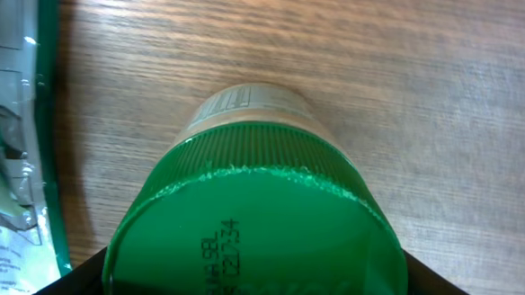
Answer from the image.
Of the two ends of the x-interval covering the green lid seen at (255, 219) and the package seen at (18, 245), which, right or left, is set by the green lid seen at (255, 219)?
right
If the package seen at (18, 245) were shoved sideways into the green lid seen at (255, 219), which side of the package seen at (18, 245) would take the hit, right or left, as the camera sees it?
right
